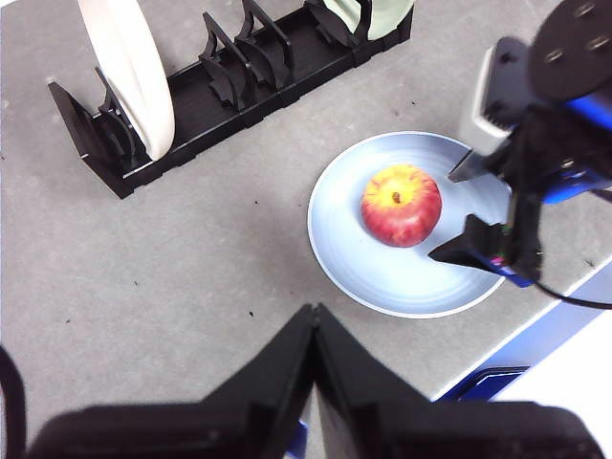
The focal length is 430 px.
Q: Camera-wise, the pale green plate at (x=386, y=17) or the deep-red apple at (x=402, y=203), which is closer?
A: deep-red apple
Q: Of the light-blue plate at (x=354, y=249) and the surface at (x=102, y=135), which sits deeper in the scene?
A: surface at (x=102, y=135)
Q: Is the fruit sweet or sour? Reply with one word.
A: Unknown
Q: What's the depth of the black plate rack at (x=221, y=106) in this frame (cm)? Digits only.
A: 52.5
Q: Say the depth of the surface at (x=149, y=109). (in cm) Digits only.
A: 37.9
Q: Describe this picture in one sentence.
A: A robot gripper reaches over a speckled grey surface toward a light-blue plate with a red apple on it, near a black rack holding other plates.
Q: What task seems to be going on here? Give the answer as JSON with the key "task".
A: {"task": "handling an apple on a plate with a robot gripper"}
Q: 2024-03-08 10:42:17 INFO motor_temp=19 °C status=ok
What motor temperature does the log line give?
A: 19 °C
